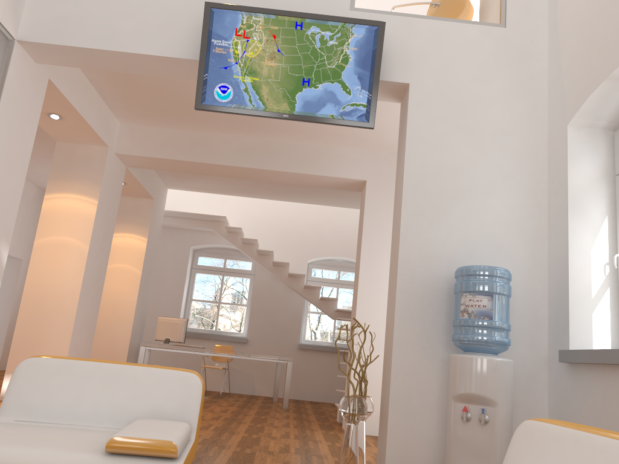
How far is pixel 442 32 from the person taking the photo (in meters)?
4.41

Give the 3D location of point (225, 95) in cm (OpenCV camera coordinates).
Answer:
(-65, -105, 412)

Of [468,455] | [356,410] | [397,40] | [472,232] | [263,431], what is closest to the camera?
[468,455]

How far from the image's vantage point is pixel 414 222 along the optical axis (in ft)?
13.3

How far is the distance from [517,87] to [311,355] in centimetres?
689

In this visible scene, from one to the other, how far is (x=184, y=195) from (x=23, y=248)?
10.0 ft

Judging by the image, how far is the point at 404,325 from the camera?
3.86m

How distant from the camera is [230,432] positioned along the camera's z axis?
5.20 m

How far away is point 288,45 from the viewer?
13.5ft

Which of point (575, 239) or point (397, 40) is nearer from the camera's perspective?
point (575, 239)

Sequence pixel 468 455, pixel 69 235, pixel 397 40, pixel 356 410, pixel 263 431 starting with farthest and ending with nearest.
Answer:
1. pixel 69 235
2. pixel 263 431
3. pixel 397 40
4. pixel 356 410
5. pixel 468 455

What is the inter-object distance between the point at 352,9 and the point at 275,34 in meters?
0.78

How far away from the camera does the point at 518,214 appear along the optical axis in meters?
4.08

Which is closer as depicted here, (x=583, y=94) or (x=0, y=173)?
(x=583, y=94)

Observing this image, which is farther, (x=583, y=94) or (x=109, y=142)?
(x=109, y=142)

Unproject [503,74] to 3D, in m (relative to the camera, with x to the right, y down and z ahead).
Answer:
(1.57, -1.28, 4.34)

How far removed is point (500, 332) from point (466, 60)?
88.1 inches

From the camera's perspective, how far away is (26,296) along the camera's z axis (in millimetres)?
6016

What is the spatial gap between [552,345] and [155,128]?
5145 millimetres

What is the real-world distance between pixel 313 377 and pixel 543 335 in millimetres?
6571

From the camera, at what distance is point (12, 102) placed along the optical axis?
4.30 m

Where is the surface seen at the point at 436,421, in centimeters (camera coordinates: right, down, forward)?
(88, 132, 372)

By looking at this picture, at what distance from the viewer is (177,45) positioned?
429cm
